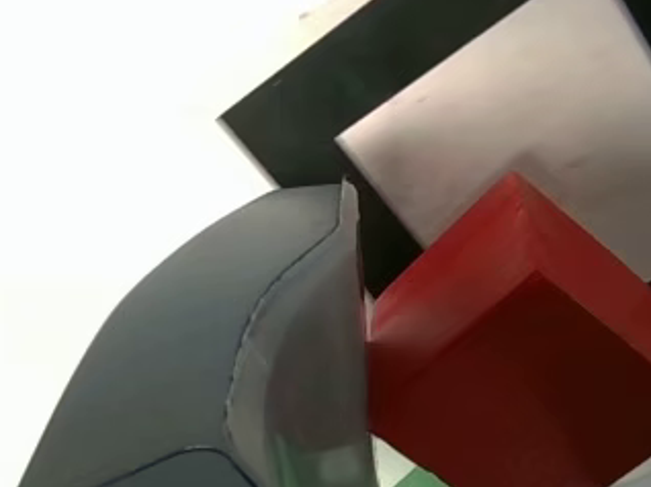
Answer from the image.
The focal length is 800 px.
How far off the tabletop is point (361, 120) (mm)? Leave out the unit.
0
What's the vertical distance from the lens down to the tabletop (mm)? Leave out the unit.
162
